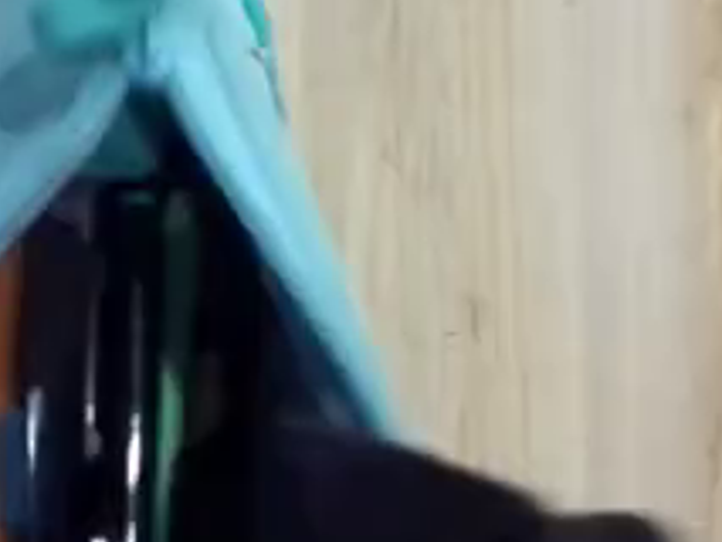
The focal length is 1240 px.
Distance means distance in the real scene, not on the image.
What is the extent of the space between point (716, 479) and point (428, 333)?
103 millimetres

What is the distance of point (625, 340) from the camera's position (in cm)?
37.2

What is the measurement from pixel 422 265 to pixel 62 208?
0.120 m

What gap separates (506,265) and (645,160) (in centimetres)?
6.1

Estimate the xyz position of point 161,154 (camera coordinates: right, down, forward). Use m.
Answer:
(-0.039, -0.023, 0.242)

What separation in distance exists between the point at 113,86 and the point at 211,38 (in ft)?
0.077

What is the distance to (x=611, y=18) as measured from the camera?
392 mm

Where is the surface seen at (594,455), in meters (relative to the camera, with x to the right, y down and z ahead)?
(0.062, 0.051, 0.359)

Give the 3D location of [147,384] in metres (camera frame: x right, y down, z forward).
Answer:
(-0.042, 0.023, 0.246)

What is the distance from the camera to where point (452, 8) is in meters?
0.362

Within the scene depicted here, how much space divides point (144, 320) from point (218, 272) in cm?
2.0

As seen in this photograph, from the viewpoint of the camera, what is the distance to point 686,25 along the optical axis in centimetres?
40.8

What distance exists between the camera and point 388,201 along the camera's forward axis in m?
0.338

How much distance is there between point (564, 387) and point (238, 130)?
16.0 centimetres

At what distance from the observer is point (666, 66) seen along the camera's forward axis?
0.400m

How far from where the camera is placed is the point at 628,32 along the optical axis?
39.5cm

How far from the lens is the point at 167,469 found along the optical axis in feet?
0.813

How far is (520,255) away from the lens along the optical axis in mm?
358
